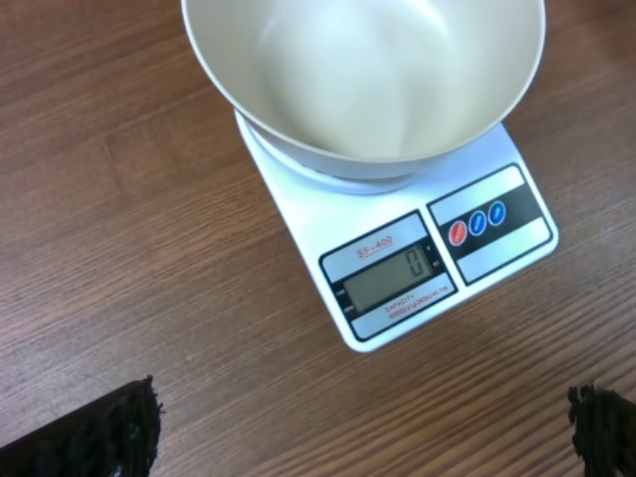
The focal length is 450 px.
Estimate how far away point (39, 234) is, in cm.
26.2
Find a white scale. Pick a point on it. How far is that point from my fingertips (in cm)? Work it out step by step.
Where the fingertips would meet: pixel (372, 408), depth ≈ 9.5 cm
White scale: pixel (408, 248), depth ≈ 26.7 cm
Forward = object depth - fingertip depth = 26.7 - 9.5 = 17.2 cm
Right of the fingertips ≈ 2.0 cm
Down from the fingertips ≈ -3.5 cm
Distance = sqrt(forward^2 + right^2 + down^2) = sqrt(17.2^2 + 2.0^2 + (-3.5)^2) = 17.7 cm
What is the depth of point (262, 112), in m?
0.238
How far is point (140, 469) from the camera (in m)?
0.088
